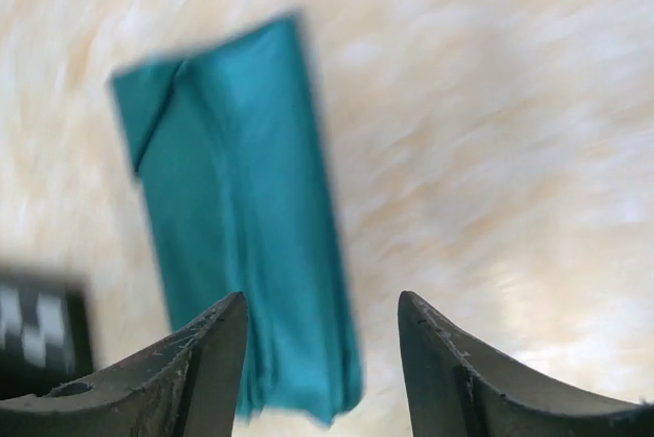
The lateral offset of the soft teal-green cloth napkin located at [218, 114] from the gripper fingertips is 0.072 m left.
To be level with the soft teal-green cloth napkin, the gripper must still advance 0.171 m.
